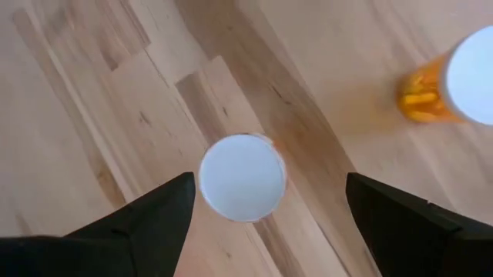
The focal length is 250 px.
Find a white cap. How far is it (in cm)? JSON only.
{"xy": [466, 89], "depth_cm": 11.0}
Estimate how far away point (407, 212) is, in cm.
7.1
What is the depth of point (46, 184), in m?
0.225
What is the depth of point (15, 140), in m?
0.229
